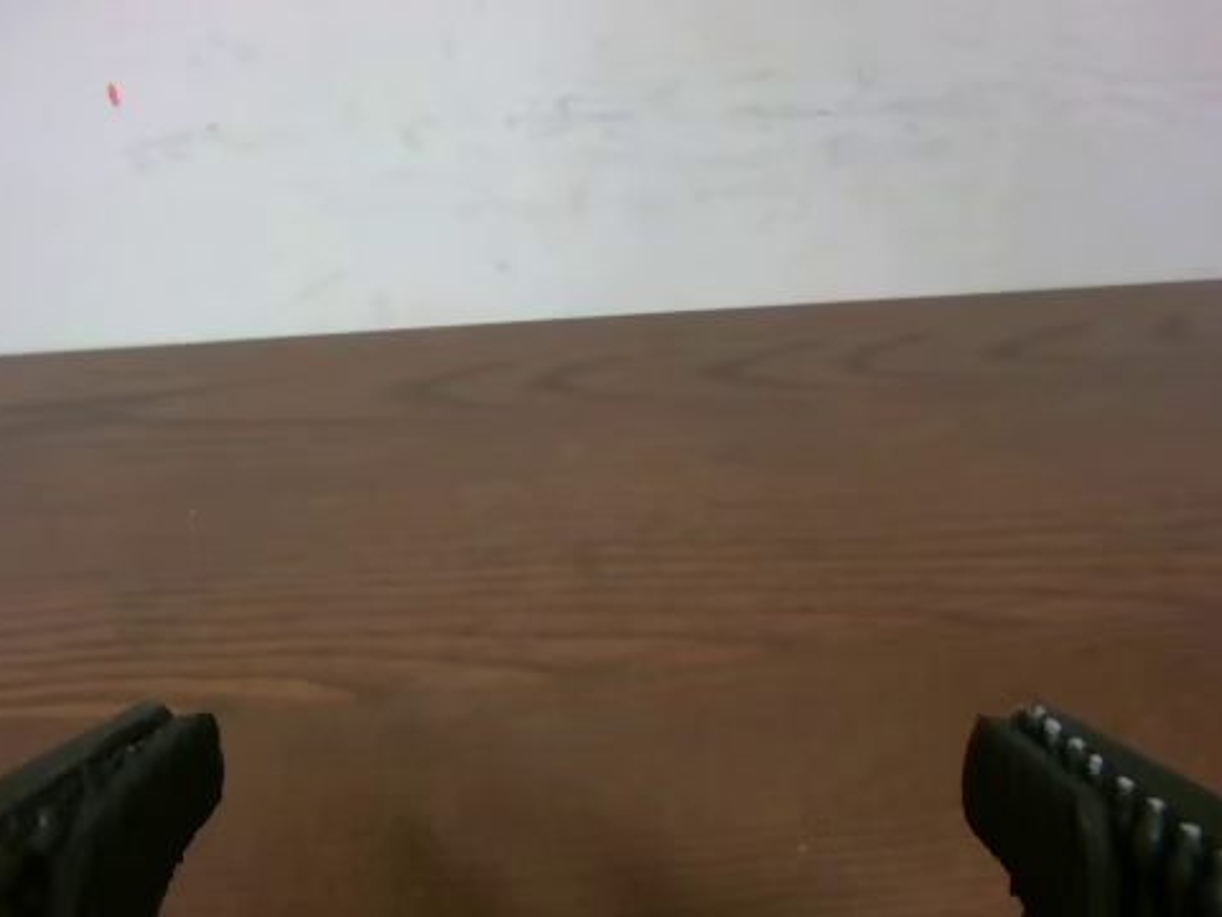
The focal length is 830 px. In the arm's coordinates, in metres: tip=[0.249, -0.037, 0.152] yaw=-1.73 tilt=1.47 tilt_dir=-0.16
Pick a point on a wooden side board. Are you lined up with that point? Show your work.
Wooden side board: pixel (596, 587)
Where the gripper would land if lowered vertically: below the picture
Error right in the picture ≈ -0.001 m
Error up in the picture ≈ 0.219 m
Picture right, in the arm's axes = (cos(yaw), sin(yaw)) = (cos(-1.73), sin(-1.73)) = (-0.159, -0.987)
Picture up, in the arm's axes = (-sin(yaw), cos(yaw)) = (0.987, -0.159)
Move = error right × picture right + error up × picture up = -0.001 × (-0.159, -0.987) + 0.219 × (0.987, -0.159) = (0.216, -0.034) m
New position = tip + move = (0.249, -0.037) + (0.216, -0.034) = (0.465, -0.071) m
Distance to move = √(0.216² + (-0.034)²) = 0.219 m
Lined up (within 0.02 m)? 0.219 ≥ 0.02, so no
